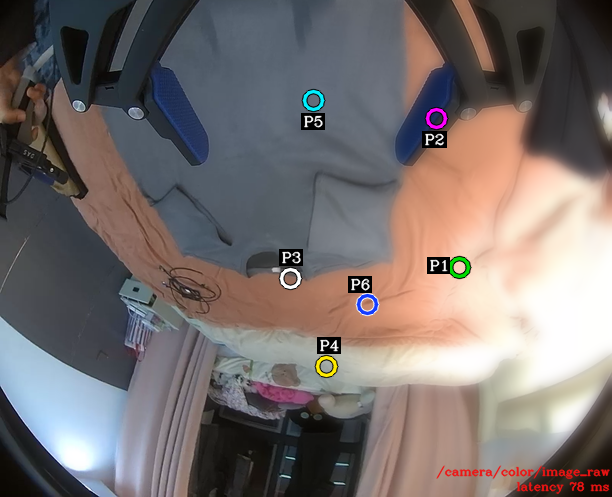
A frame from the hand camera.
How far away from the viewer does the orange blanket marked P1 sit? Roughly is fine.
Roughly 20 inches.

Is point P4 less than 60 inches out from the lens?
yes

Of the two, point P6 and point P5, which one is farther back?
Point P6 lies farther out.

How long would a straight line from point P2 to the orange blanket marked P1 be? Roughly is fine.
Best guess: 22 inches.

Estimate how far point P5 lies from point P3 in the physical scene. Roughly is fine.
18 inches or so.

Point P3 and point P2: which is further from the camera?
Farther: point P3

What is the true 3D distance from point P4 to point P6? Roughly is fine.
Best guess: 21 inches.

